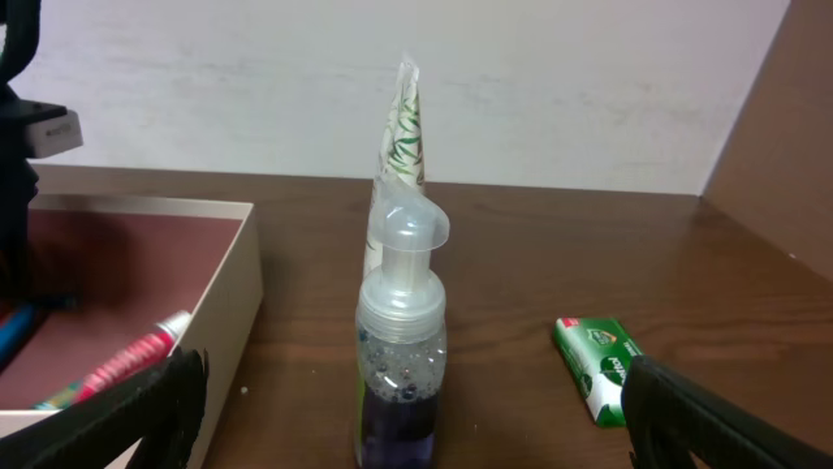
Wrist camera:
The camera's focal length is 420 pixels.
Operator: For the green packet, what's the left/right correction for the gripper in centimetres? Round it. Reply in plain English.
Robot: Best guess: 14cm to the right.
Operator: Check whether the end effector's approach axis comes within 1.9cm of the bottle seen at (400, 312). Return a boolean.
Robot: False
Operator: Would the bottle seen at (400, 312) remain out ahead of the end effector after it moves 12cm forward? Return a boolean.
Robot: False
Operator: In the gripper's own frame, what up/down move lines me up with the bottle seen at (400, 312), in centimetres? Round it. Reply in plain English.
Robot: The gripper should go 4cm down.
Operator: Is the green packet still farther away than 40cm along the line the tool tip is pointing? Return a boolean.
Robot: False
